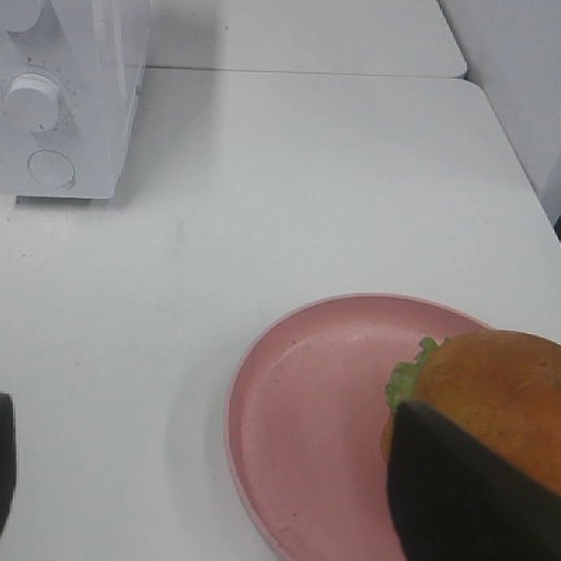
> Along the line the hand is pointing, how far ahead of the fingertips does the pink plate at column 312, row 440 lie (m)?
0.213 metres
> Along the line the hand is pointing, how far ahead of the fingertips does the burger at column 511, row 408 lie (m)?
0.123 metres
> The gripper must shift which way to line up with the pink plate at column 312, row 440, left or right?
right
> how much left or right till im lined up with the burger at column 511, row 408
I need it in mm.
right: 125 millimetres
